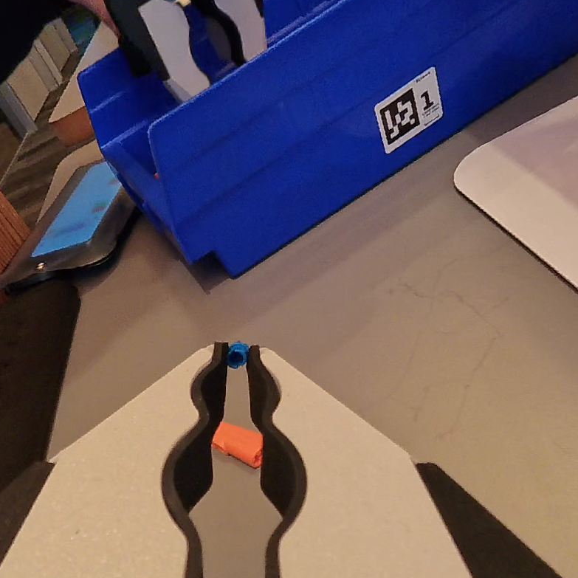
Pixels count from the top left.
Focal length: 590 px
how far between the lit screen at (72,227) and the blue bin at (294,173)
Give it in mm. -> 219 mm
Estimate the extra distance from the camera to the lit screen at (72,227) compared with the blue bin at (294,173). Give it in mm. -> 127 mm
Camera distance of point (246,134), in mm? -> 328 mm
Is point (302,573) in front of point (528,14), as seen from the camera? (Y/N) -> Y
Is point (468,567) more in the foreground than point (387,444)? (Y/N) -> Y
